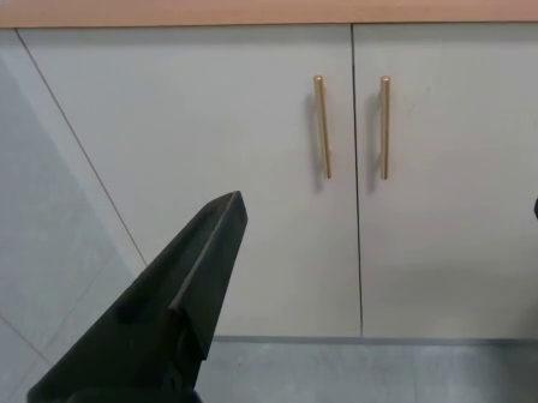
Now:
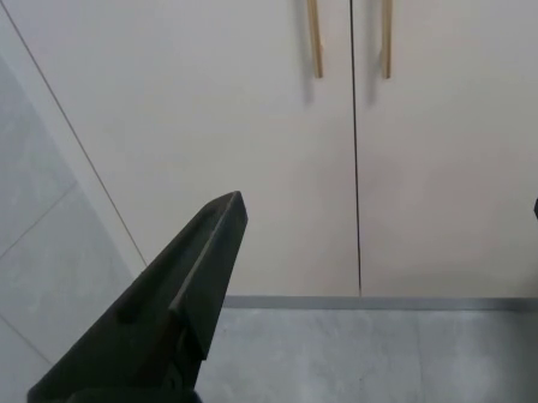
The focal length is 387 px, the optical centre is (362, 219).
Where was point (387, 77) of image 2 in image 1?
[385, 178]
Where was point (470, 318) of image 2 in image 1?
[461, 353]
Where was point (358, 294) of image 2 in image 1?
[359, 334]
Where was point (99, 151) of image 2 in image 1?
[135, 225]
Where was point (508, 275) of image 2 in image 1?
[494, 320]
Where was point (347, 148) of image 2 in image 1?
[351, 224]
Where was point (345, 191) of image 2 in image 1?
[349, 256]
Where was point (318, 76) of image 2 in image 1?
[327, 176]
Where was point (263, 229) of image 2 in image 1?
[277, 285]
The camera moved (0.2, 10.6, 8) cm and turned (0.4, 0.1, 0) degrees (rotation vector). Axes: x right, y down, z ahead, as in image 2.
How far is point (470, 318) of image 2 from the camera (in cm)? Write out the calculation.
In image 1: (461, 353)
Lens distortion: small
Corrected for the turn = (461, 353) rotated by (-0.4, -0.1, 0) degrees = (461, 356)
Disparity in y = 356 - 318 = 38 px
Pixels from centre = 356 - 219 = 137 px
Depth = (focal length · move down - pixels from centre · move ahead) / disparity = (387 · 10.6 - 137 · 8) / 38 = (4102.2 - 1096) / 38 = 3006.2 / 38 = 79.1 cm
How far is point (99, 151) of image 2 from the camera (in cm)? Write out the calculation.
In image 1: (135, 225)
Lens distortion: small
Corrected for the turn = (135, 225) rotated by (-0.4, -0.1, 0) degrees = (134, 228)
Disparity in y = 228 - 151 = 77 px
Pixels from centre = 228 - 219 = 9 px
Depth = (focal length · move down - pixels from centre · move ahead) / disparity = (387 · 10.6 - 9 · 8) / 77 = (4102.2 - 72) / 77 = 4030.2 / 77 = 52.3 cm
